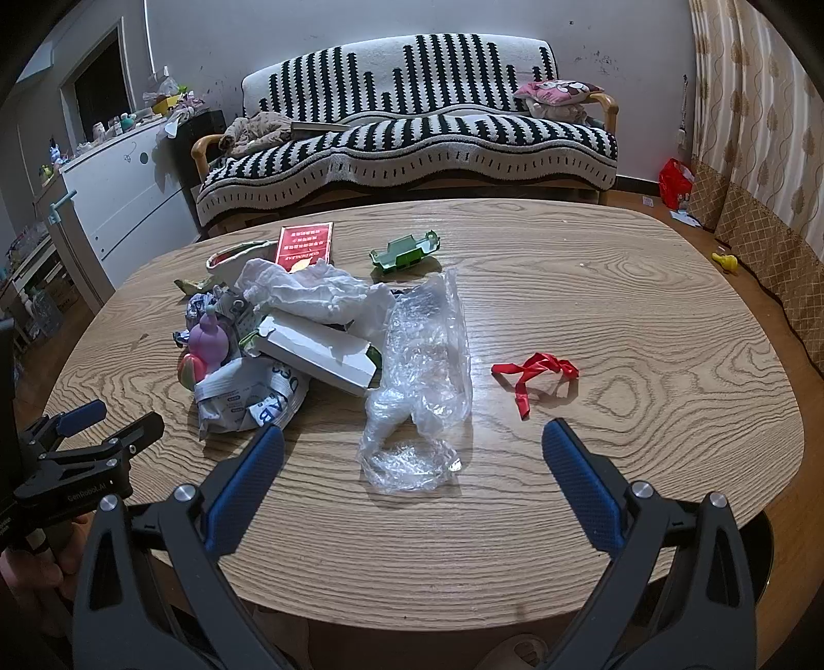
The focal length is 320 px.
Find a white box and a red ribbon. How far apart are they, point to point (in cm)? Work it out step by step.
White box: pixel (320, 355), depth ≈ 22.3 cm
Red ribbon: pixel (530, 373), depth ≈ 22.5 cm
Offset across the image ≈ 15.6 cm
Depth offset = 22.5 − 22.3 = 0.2 cm
Distance = √(offset across the image² + depth offset²) = √(15.6² + 0.2²) = 15.6 cm
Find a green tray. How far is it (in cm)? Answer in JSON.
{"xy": [406, 253], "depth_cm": 34.4}
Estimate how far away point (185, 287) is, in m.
0.38
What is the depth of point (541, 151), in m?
0.88
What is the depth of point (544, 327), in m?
0.28
